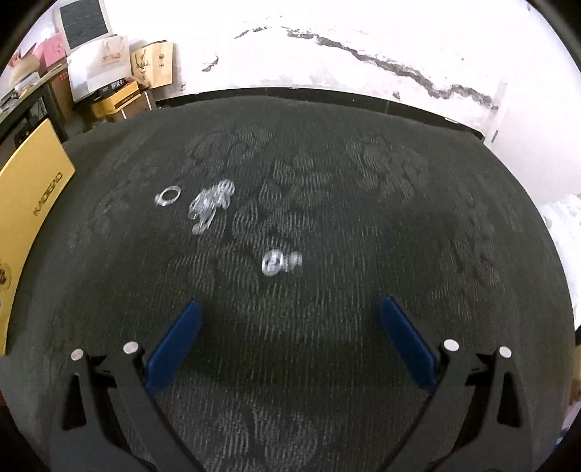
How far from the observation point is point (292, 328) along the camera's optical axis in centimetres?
10.9

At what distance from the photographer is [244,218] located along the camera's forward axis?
0.489 ft

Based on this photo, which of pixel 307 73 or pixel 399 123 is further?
pixel 307 73

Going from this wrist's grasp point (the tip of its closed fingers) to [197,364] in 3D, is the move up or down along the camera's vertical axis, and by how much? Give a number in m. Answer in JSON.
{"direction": "down", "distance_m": 0.030}

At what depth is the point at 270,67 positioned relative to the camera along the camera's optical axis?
1.091m

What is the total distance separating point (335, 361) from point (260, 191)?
125mm

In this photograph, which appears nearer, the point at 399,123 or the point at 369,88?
the point at 399,123

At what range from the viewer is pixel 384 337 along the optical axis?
104mm

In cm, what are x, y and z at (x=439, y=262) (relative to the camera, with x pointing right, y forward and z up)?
(10.2, 12.9, -1.7)

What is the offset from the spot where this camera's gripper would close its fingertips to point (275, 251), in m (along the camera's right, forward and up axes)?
(-0.011, 0.006, 0.029)

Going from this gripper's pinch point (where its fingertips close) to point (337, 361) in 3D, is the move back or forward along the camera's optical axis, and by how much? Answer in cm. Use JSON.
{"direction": "back", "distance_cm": 3.0}

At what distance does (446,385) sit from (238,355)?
0.095m

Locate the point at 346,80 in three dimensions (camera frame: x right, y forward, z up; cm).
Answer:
(34.1, 109.7, 98.5)

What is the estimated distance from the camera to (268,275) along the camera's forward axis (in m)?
0.126

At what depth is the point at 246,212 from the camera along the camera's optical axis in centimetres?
15.2

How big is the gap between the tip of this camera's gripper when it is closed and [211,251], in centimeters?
6.0

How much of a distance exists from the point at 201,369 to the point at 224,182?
137 mm

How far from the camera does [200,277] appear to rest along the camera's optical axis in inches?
4.91

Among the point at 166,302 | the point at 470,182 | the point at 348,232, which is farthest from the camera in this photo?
the point at 470,182

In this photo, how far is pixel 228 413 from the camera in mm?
83

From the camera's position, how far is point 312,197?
0.160 metres

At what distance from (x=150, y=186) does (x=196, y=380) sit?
0.168 metres

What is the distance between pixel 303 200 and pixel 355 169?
0.060m

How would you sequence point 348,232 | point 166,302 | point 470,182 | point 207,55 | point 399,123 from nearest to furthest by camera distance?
point 166,302, point 348,232, point 470,182, point 399,123, point 207,55

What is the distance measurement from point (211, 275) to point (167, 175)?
119 mm

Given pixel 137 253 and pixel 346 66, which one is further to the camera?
pixel 346 66

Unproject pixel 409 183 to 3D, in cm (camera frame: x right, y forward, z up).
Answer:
(10.3, 17.2, 4.8)
